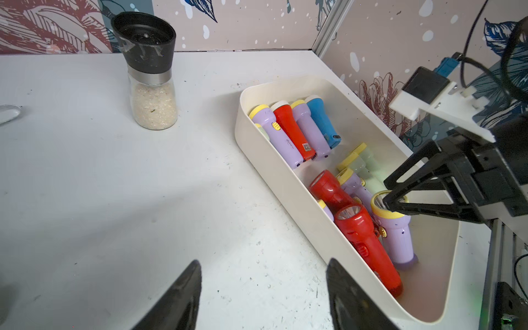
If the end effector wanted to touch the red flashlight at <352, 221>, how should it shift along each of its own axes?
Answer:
Right: 4.7 inches, down: 3.6 inches, forward: 4.9 inches
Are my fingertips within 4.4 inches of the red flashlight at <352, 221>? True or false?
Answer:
False
